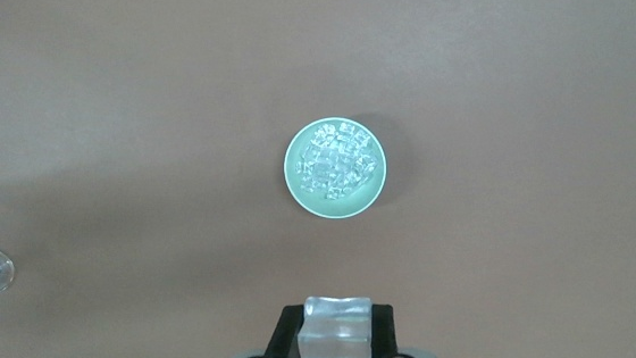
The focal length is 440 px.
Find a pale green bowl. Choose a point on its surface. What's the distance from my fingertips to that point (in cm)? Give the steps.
Where the fingertips would meet: at (337, 329), depth ≈ 16.4 cm
Pale green bowl: at (293, 171), depth ≈ 60.8 cm
Forward = object depth - fingertip depth = 60.8 - 16.4 = 44.4 cm
Right of the fingertips ≈ -8.9 cm
Down from the fingertips ≈ -5.7 cm
Distance = √(forward² + right² + down²) = √(44.4² + (-8.9)² + (-5.7)²) = 45.6 cm
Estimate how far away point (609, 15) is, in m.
0.60
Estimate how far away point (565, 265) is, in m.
0.65
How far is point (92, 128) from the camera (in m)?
0.63
